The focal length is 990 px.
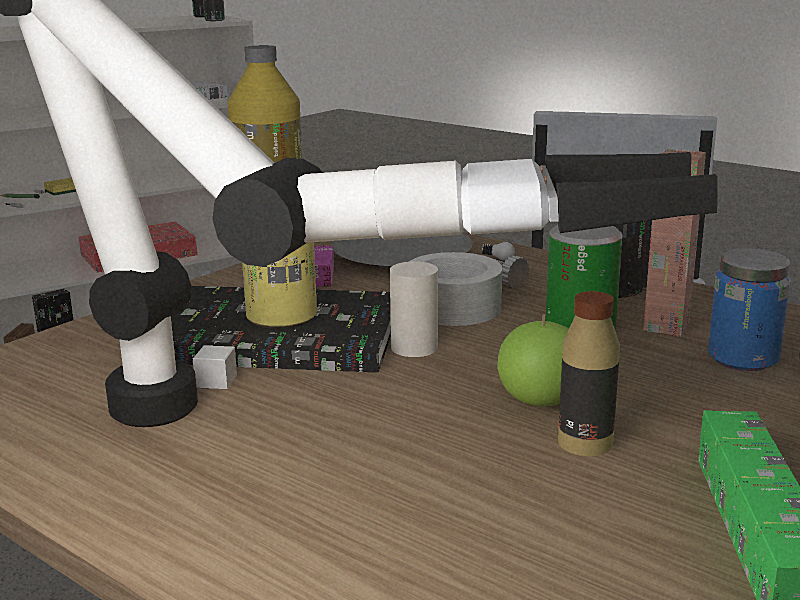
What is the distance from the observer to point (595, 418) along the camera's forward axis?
797 millimetres

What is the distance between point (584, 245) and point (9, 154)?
2.06m

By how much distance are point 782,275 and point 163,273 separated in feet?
1.84

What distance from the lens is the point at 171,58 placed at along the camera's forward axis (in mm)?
2770

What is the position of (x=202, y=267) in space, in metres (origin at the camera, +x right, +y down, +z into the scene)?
(-0.597, -0.098, 3.009)

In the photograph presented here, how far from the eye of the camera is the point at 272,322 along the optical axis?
1009mm

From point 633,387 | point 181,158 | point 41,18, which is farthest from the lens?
point 633,387

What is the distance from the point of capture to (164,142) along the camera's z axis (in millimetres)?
702

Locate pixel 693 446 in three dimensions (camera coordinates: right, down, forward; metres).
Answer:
(0.242, 0.121, 0.822)

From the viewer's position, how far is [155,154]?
2.83 metres

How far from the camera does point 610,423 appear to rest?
2.644 feet

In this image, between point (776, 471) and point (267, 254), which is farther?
point (776, 471)

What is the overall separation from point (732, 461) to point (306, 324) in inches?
18.45

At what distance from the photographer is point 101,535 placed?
713mm

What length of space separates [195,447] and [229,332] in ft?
0.65

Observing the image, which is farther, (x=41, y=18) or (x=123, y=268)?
(x=123, y=268)

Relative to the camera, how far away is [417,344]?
0.99m
